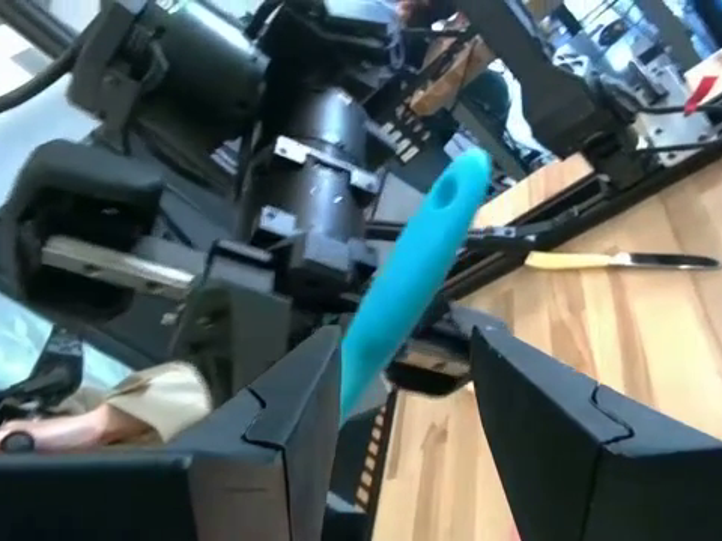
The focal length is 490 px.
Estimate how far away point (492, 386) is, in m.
0.092
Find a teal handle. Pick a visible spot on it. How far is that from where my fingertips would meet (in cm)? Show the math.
Where the fingertips would meet: pixel (416, 350), depth ≈ 10.9 cm
Teal handle: pixel (406, 284), depth ≈ 11.7 cm
Ahead = object depth − fingertip depth = 11.7 − 10.9 = 0.8 cm
Right of the fingertips ≈ -0.1 cm
Down from the fingertips ≈ -1.4 cm
Distance = √(ahead² + right² + down²) = √(0.8² + (-0.1)² + (-1.4)²) = 1.6 cm
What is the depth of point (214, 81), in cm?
20.1
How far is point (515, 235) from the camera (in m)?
0.597
